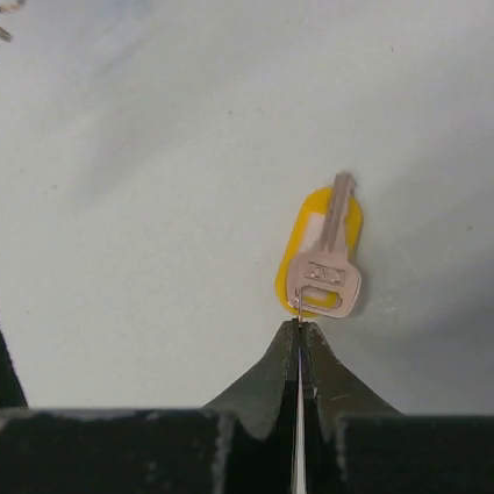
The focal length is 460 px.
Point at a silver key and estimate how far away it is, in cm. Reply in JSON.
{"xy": [323, 269], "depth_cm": 16.0}
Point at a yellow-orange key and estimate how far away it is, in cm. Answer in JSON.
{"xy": [307, 228], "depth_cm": 16.6}
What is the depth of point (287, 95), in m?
0.178
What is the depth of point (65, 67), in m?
0.215
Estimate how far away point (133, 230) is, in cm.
19.5
